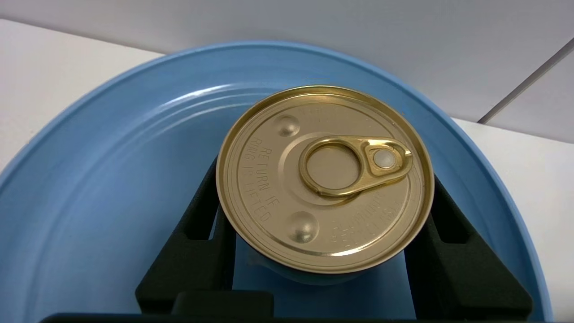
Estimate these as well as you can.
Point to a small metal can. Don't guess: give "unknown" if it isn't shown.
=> (325, 177)
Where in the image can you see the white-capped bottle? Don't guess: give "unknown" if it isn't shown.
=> unknown
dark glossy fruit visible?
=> Nope.
